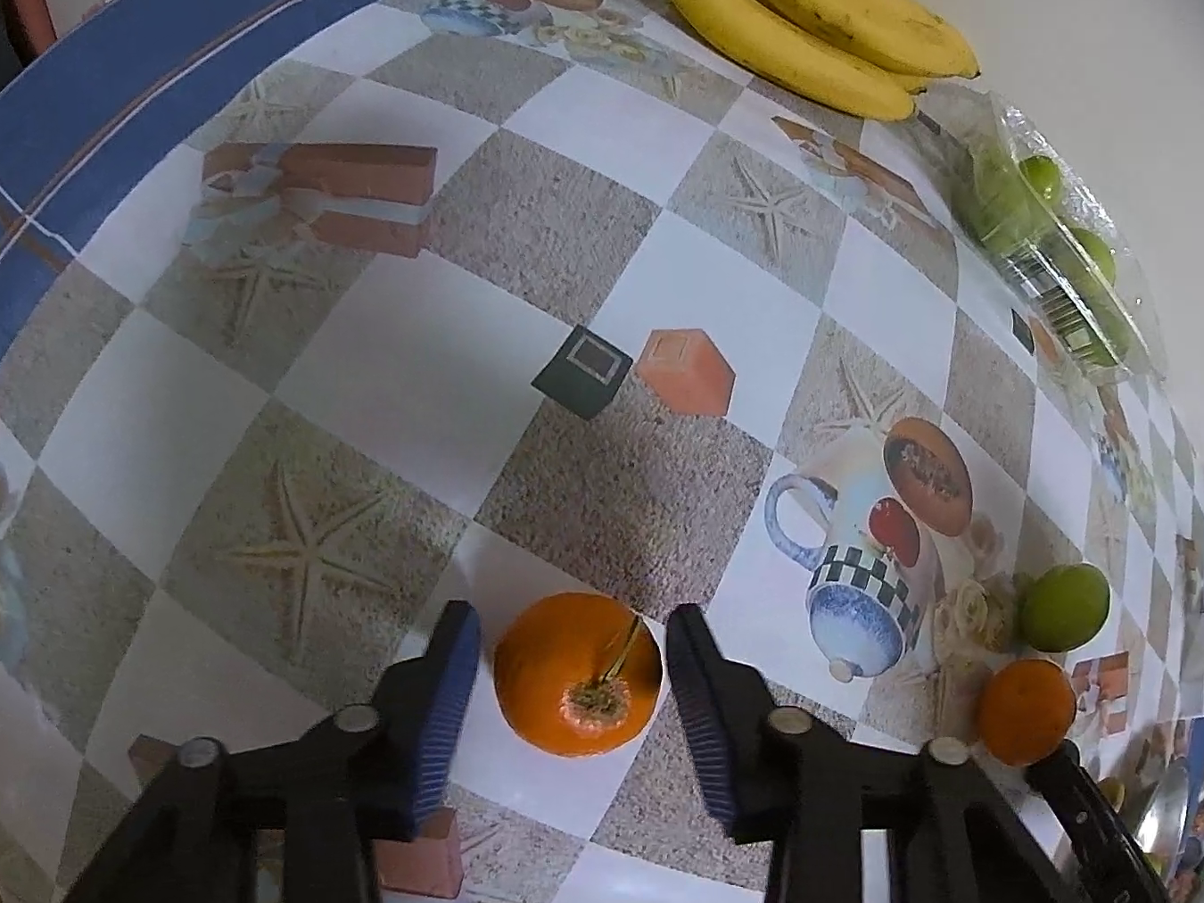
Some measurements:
**Tell me the width of the orange near (574,666) in the real world. Report lengths in metres.**
0.035 m.

**From where this photo was taken, how far away is the orange near (574,666) (metres)?**
0.101 m.

